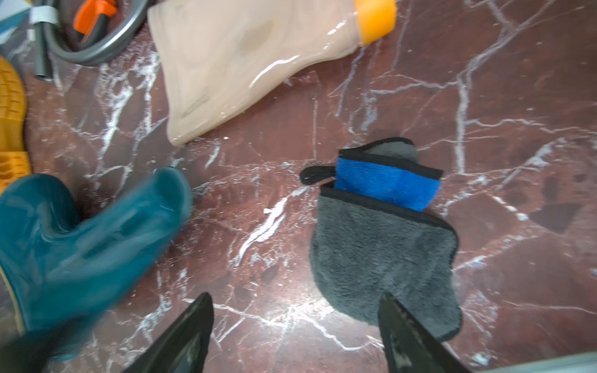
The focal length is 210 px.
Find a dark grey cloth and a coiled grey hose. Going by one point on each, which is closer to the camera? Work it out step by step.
Dark grey cloth: pixel (382, 247), depth ≈ 15.8 cm
Coiled grey hose: pixel (98, 53), depth ≈ 30.0 cm
Comparison: 15.8 < 30.0
Closer to the camera: dark grey cloth
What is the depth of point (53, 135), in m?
0.372
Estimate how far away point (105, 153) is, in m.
0.332
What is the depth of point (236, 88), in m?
0.230
